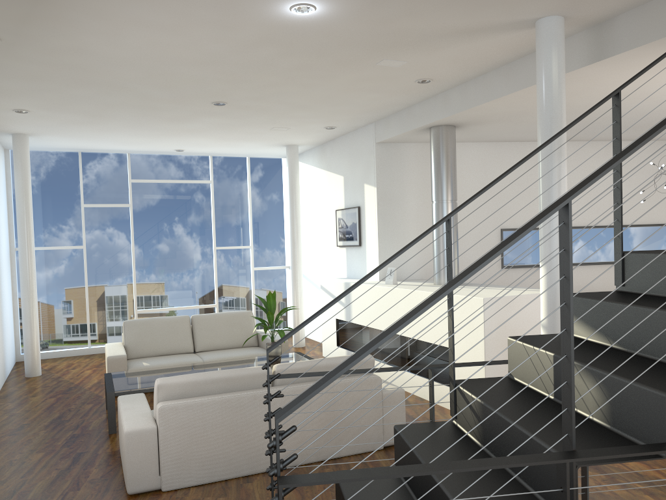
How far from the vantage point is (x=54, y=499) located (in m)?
2.90

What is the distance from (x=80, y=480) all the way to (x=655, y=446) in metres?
2.84

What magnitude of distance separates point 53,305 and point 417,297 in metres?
4.54

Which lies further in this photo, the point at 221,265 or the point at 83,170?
the point at 221,265

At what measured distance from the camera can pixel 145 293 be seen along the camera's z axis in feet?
23.5

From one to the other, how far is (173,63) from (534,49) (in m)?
2.27

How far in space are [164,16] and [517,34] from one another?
196cm

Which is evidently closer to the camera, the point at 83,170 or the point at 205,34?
the point at 205,34

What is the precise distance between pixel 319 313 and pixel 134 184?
5555 mm

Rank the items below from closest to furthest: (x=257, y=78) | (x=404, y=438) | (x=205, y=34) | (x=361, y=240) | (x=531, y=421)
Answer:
(x=531, y=421) → (x=404, y=438) → (x=205, y=34) → (x=257, y=78) → (x=361, y=240)

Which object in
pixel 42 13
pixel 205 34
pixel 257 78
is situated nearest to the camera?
pixel 42 13

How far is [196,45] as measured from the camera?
3331mm

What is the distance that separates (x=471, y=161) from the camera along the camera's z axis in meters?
5.81

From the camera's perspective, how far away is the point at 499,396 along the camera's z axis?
2094 mm

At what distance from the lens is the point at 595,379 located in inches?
69.7

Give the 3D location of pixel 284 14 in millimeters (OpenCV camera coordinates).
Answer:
(-246, -1271, 2928)

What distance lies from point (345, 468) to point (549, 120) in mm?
2186

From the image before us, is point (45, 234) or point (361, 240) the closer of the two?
point (361, 240)

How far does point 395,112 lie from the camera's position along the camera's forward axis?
5247 mm

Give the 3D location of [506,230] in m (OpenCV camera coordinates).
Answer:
(1.76, -0.36, 5.87)

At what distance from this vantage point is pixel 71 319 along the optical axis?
22.4 ft

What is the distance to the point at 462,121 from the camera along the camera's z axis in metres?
4.74

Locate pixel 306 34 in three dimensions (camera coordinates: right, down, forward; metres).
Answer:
(-0.15, -1.29, 3.21)
